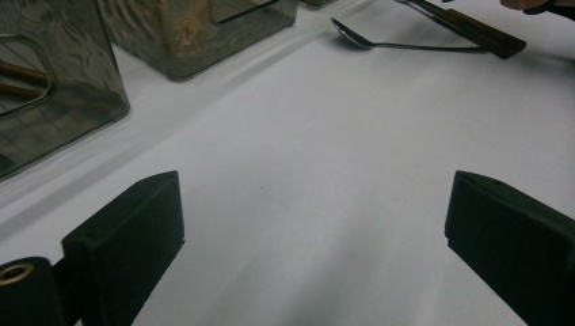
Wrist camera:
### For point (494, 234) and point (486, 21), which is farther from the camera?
point (486, 21)

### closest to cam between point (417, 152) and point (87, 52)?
point (87, 52)

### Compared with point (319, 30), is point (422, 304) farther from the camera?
no

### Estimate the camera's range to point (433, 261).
5.8in

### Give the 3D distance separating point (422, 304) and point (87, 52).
7.8in

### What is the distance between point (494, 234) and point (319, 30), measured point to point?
10.4in

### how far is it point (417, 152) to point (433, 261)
3.0in

